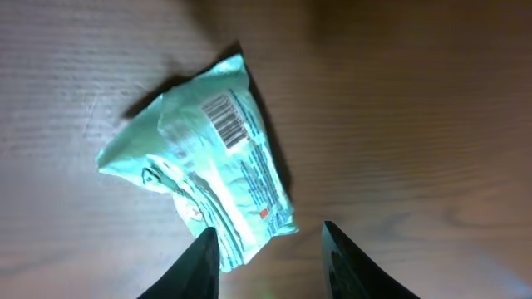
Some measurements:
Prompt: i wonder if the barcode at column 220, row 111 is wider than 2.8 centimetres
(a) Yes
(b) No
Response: b

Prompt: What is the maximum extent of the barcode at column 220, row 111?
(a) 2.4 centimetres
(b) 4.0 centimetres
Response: a

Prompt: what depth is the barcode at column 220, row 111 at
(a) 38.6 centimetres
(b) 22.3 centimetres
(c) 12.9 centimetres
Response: c

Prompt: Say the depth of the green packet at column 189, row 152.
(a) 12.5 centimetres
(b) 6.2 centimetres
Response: a

